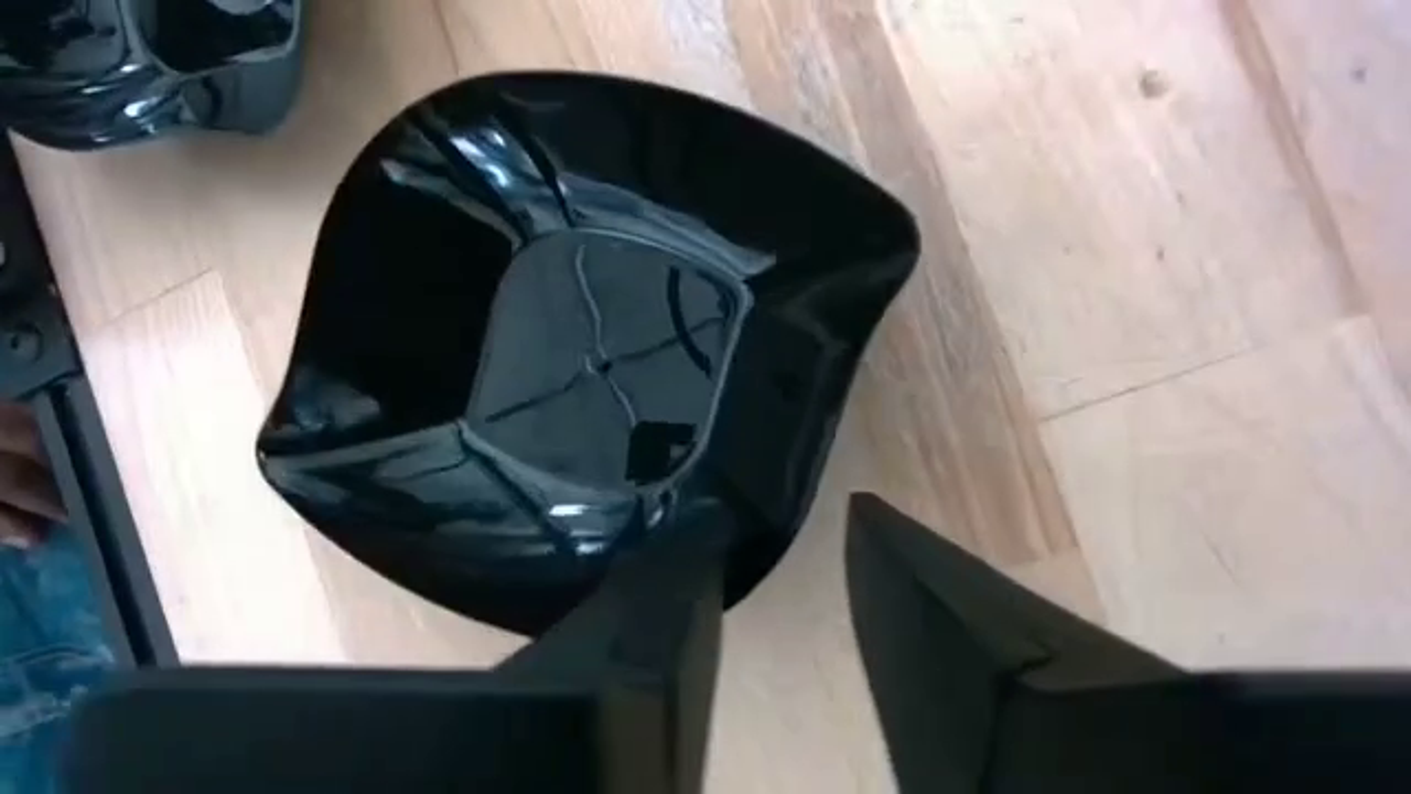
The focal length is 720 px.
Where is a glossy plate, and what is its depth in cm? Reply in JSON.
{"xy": [614, 267], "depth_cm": 10.3}
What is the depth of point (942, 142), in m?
0.111
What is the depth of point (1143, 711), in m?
0.043
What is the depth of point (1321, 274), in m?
0.098
